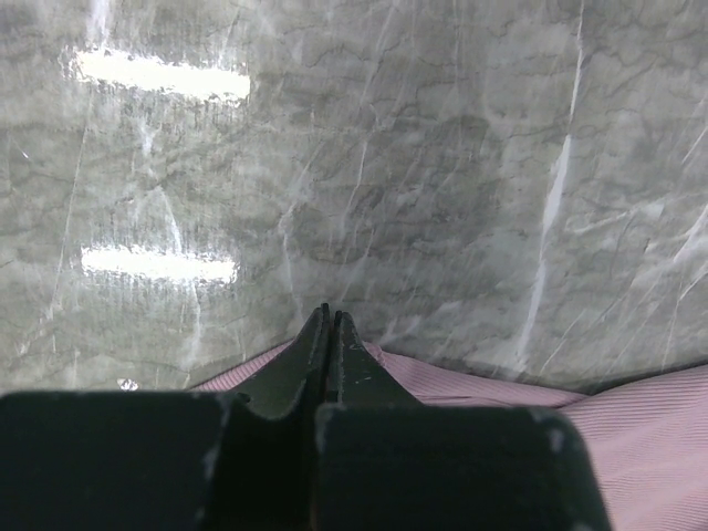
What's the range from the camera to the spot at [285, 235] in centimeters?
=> 14.1 cm from the camera.
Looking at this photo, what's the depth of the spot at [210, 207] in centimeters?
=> I'd estimate 13.5 cm.
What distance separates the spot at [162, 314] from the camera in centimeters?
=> That's 14.6 cm.
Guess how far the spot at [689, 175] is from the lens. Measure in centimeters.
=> 14.9 cm.
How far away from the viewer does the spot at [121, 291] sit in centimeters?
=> I'd estimate 14.2 cm.
